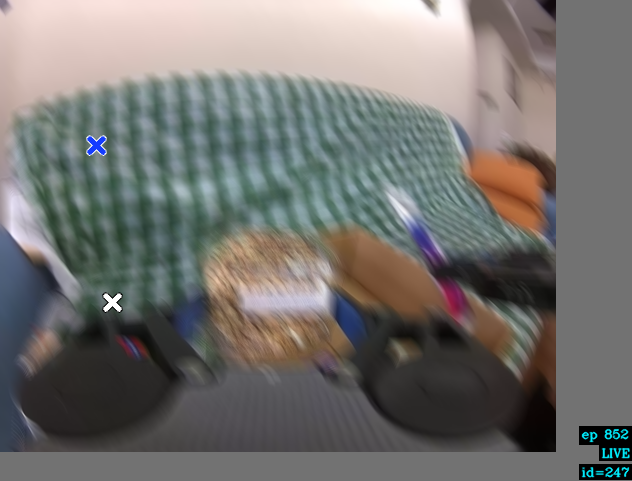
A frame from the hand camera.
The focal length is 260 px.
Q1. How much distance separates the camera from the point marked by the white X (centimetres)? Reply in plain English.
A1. 41 cm from the camera.

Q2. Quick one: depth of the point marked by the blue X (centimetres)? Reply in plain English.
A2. Depth: 45 cm.

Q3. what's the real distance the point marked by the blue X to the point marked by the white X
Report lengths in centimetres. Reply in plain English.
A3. 34 cm

